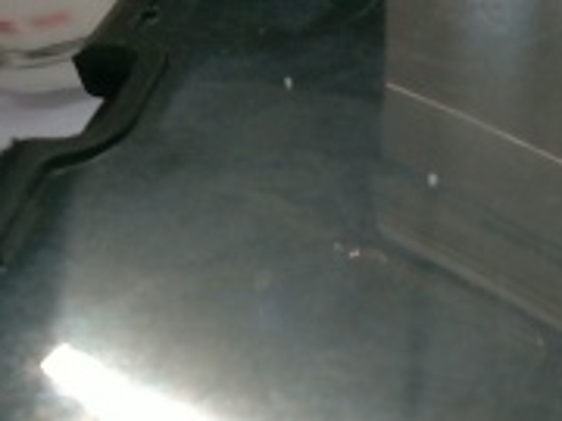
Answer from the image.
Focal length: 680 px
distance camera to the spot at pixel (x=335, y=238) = 19.7 cm.
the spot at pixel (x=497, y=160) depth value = 21.4 cm.
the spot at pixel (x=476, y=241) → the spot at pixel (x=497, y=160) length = 3.7 cm.
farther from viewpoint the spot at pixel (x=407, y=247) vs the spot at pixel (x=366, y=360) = The spot at pixel (x=407, y=247).
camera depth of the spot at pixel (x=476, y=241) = 19.1 cm.
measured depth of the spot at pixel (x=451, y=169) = 21.4 cm.
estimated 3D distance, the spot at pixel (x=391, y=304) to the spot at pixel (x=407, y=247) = 2.1 cm.
